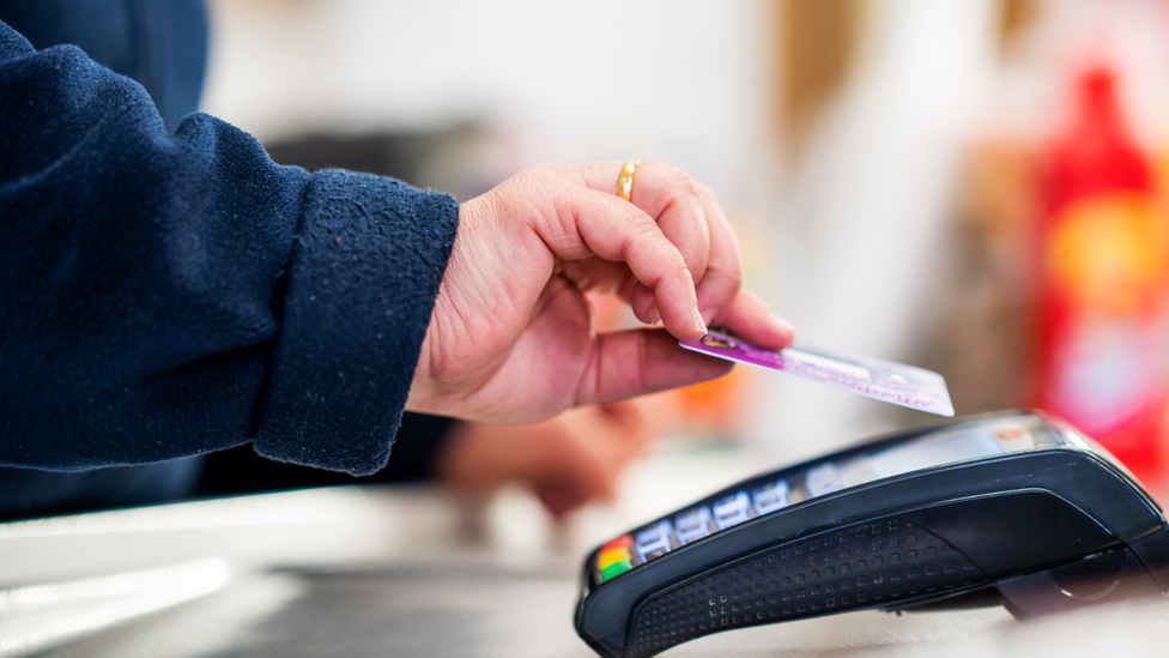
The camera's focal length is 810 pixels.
**Question:** Along its longest axis, how long is the purple payment card near (839, 370)? I need it in metres.
**Answer:** 0.078 m.

**Question:** Estimate the distance from the camera to the purple payment card near (839, 370). I need it in metres.
**Answer:** 0.230 m.

